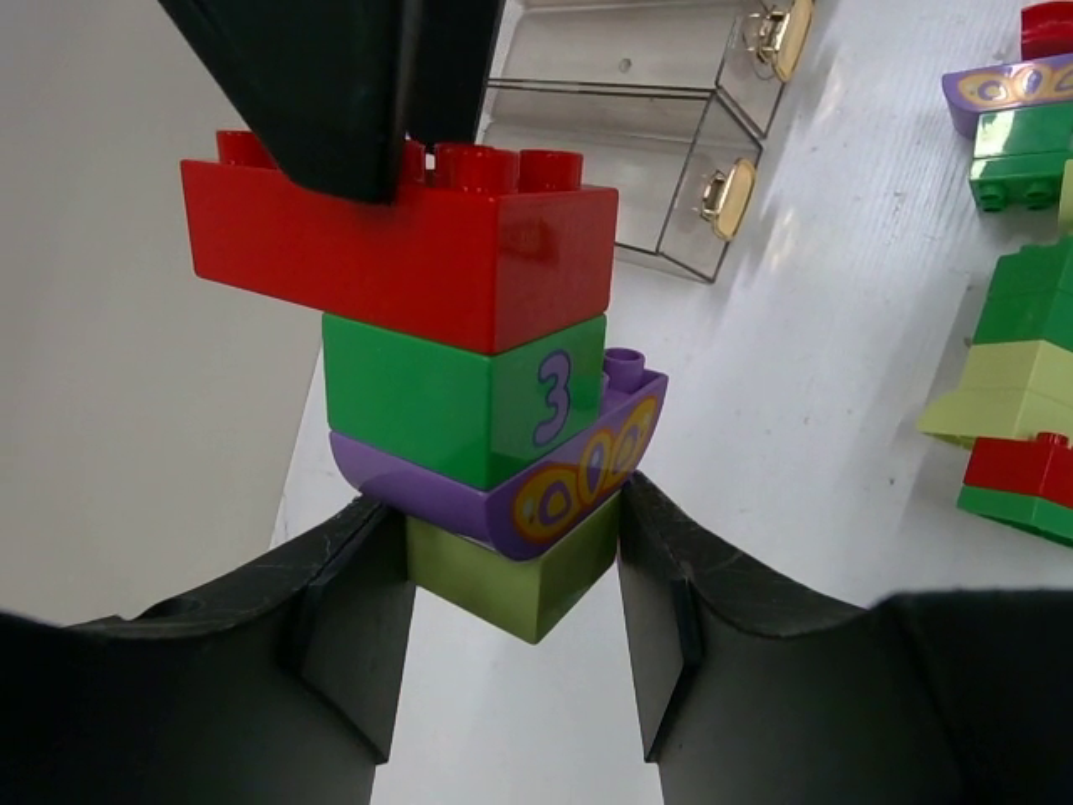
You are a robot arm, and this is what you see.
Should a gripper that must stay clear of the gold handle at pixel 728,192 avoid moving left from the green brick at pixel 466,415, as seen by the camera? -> no
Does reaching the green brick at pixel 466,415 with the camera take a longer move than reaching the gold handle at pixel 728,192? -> no
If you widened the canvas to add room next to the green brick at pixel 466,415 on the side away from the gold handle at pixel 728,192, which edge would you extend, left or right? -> left
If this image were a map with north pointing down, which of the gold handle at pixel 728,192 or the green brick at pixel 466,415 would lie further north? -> the green brick
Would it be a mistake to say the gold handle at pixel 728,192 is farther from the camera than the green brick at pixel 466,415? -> no
